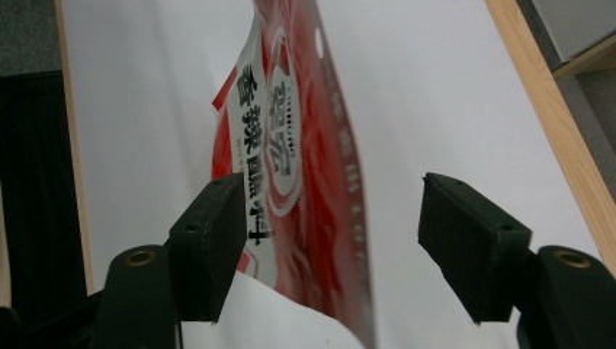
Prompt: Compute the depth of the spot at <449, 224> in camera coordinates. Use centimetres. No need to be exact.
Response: It's 9 centimetres away.

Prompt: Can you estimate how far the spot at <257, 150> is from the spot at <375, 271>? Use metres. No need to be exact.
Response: Roughly 0.18 metres in a straight line.

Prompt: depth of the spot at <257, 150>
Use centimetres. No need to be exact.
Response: 17 centimetres from the camera.

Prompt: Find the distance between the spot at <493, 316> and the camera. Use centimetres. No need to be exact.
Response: That's 7 centimetres.

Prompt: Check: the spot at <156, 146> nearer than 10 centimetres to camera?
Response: no

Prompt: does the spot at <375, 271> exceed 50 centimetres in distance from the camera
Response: no

